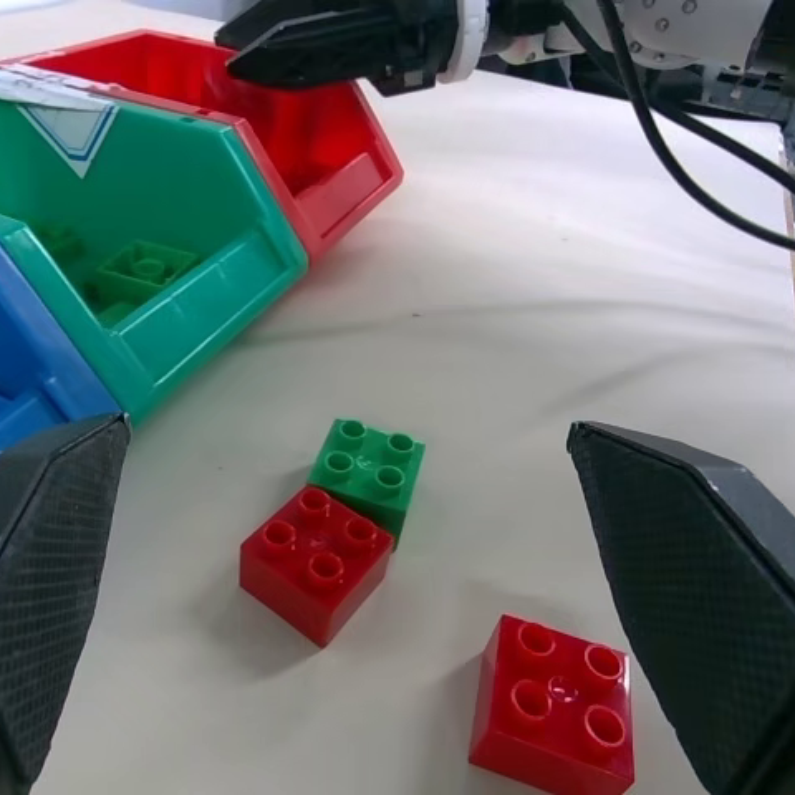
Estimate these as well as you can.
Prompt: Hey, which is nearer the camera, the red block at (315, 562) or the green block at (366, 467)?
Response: The red block.

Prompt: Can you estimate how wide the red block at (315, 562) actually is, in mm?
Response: About 35 mm.

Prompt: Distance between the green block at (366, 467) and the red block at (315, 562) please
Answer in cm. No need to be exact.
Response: About 4 cm.

